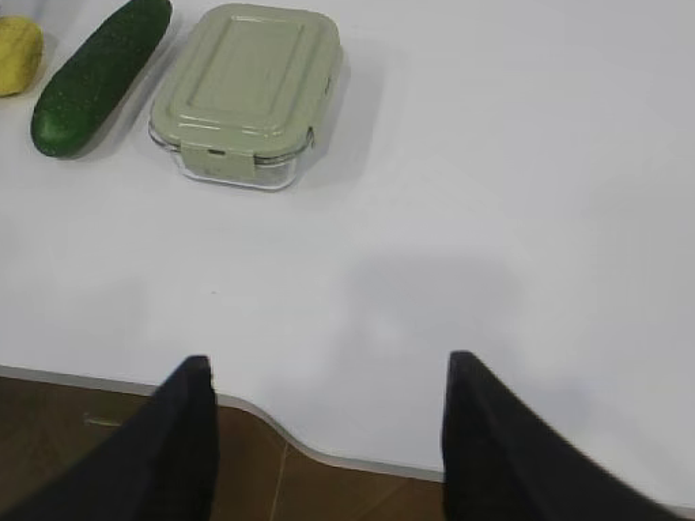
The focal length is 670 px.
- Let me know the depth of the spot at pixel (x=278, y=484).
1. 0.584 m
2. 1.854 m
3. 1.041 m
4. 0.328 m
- 3.
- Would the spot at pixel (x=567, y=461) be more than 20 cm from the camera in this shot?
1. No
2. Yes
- 1.
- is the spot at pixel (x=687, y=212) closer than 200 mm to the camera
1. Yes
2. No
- 2.
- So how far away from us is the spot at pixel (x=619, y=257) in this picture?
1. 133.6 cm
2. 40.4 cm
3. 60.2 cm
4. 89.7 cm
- 2.
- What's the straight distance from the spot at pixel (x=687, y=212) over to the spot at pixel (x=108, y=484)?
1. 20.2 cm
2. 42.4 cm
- 2.
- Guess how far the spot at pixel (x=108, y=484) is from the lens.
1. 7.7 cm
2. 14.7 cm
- 1.
